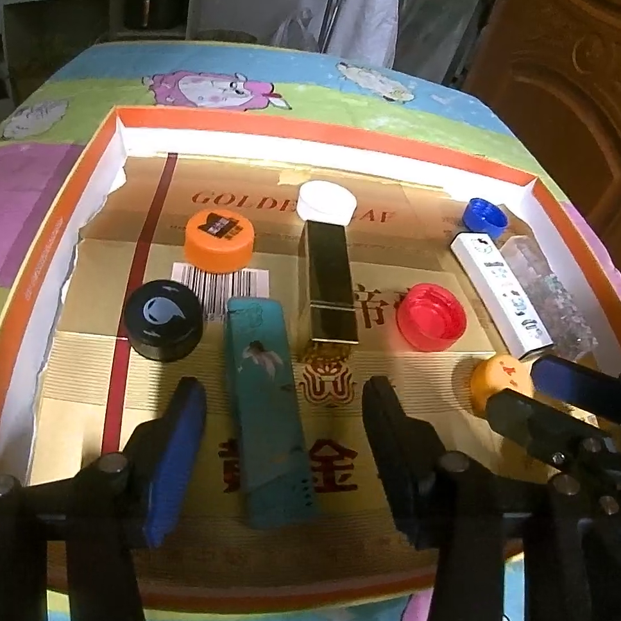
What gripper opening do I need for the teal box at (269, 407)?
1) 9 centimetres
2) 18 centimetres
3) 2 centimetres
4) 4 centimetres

3

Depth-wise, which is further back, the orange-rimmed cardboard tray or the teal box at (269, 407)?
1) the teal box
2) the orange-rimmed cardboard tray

2

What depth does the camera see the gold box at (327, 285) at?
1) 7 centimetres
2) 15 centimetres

2

